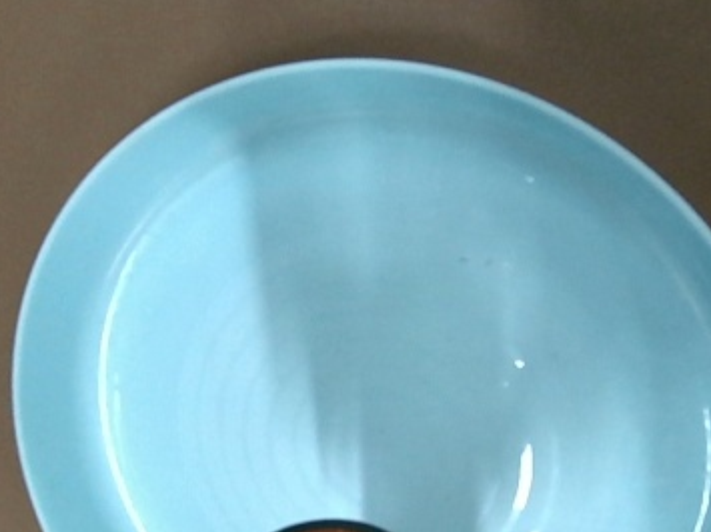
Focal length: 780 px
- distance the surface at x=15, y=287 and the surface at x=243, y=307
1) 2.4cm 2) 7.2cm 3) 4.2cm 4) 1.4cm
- 2) 7.2cm
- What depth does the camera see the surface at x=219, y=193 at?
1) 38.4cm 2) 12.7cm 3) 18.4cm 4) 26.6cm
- 3) 18.4cm
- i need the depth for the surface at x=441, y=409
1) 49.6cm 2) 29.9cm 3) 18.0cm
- 3) 18.0cm
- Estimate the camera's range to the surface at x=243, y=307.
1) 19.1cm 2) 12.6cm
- 1) 19.1cm
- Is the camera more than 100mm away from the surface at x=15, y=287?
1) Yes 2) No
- 1) Yes
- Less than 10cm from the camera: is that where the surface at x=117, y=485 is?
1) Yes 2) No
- 2) No
